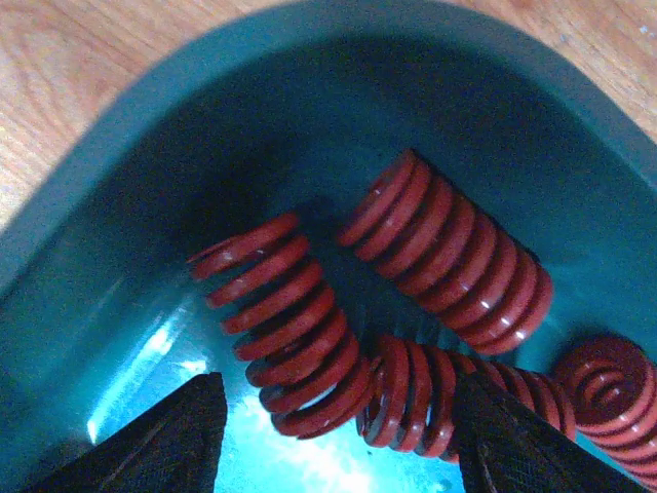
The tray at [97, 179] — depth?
5.1 centimetres.

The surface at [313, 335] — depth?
9.2 centimetres.

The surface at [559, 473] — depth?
5.2 centimetres.

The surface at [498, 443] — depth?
6.9 centimetres.

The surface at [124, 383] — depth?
11.7 centimetres.

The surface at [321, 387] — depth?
9.1 centimetres.

